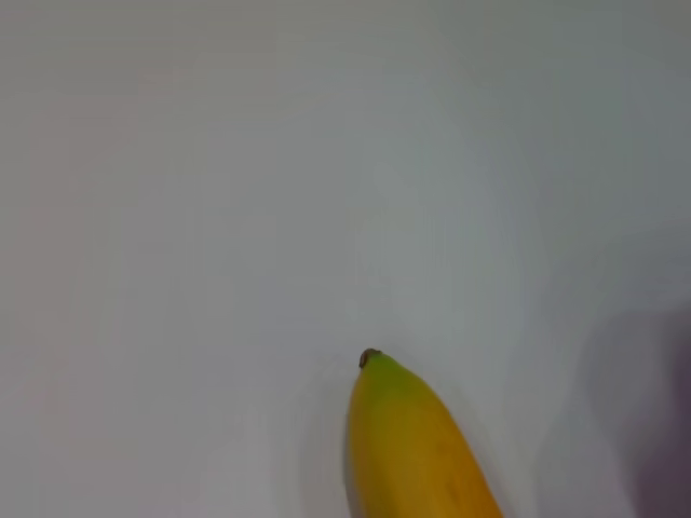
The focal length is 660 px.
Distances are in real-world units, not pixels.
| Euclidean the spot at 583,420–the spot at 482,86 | 19.6 cm |
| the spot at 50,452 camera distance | 22.0 cm |
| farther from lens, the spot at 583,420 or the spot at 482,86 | the spot at 482,86 |
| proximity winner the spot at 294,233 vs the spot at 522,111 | the spot at 294,233 |
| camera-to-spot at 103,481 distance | 21.6 cm |
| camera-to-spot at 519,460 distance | 23.2 cm |
